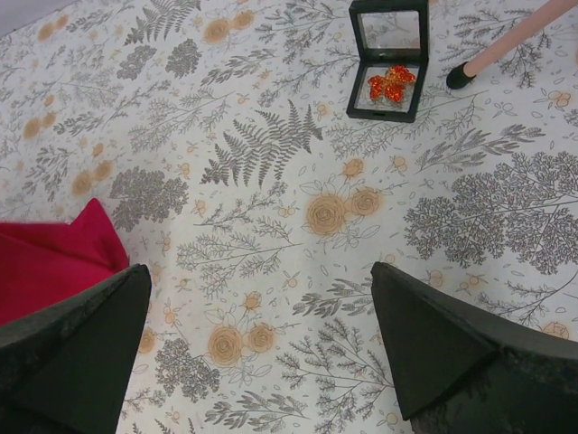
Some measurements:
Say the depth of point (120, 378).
114mm.
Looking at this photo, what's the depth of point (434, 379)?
97mm.
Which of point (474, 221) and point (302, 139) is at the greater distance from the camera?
Point (302, 139).
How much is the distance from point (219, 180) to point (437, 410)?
396mm.
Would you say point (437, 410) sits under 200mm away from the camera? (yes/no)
Yes.
